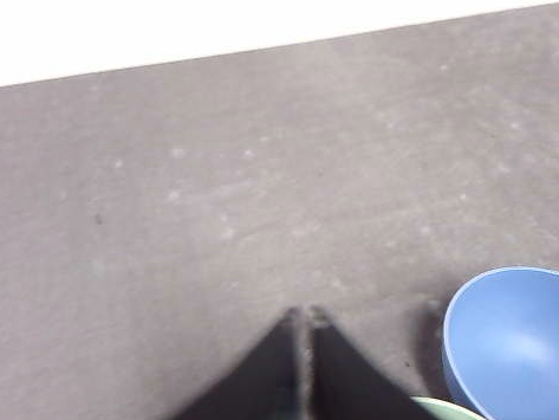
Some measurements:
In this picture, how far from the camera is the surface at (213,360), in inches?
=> 17.5in.
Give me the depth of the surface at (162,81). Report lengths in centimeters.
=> 75.5cm.
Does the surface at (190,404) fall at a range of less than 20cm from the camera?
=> Yes.
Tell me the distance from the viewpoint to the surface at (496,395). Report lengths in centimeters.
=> 40.9cm.
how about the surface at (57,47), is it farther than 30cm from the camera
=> Yes.
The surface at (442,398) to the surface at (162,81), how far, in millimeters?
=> 552mm.
